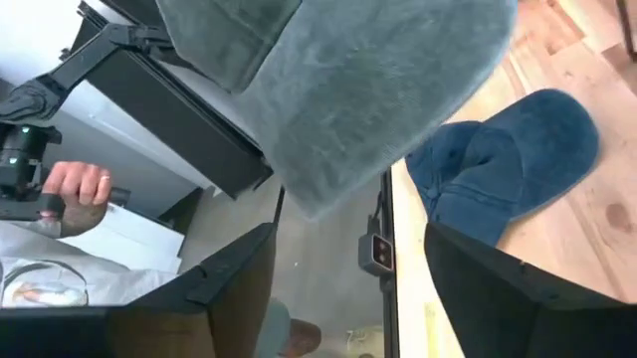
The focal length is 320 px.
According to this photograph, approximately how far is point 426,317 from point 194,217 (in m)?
4.306

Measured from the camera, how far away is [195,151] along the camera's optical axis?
3.223m

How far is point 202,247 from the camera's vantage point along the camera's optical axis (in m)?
3.522

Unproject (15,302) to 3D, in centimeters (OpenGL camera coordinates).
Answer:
(-61.1, -24.5, -63.2)

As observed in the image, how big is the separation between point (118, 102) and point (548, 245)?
3.431m

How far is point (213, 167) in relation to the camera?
3.341 meters

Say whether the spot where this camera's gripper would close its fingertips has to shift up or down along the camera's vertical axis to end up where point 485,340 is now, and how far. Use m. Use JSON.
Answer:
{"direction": "down", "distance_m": 0.019}

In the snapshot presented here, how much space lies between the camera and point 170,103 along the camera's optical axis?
2887 mm

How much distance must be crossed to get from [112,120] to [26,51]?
855mm

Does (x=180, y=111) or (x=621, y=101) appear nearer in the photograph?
(x=621, y=101)

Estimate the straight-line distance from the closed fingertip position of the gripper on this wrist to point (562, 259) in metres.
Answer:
0.317

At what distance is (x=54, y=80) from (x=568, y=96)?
30.34 inches

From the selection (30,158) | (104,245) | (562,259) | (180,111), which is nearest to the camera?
(562,259)

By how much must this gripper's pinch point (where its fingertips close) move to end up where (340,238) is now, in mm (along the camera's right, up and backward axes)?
(86, -338, -1836)

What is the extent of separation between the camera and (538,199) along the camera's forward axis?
0.357 meters

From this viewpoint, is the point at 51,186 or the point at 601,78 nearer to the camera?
the point at 601,78

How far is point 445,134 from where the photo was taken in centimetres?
44.3

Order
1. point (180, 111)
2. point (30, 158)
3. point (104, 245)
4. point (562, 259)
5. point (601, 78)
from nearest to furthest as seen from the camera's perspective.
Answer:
point (562, 259), point (601, 78), point (30, 158), point (180, 111), point (104, 245)

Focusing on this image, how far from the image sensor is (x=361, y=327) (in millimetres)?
1508

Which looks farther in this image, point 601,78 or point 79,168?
point 79,168

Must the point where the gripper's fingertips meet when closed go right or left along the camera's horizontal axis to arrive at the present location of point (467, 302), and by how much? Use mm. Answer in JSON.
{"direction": "right", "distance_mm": 25}

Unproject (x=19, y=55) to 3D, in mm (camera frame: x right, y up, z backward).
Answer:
(-2739, 1109, -2872)

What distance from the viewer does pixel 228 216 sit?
11.302 feet

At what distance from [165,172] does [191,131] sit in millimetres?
1330

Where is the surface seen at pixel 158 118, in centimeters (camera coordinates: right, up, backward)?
(-155.5, 56.3, -301.0)

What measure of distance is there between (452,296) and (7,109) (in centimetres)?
71.7

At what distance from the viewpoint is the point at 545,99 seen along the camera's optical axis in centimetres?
38.4
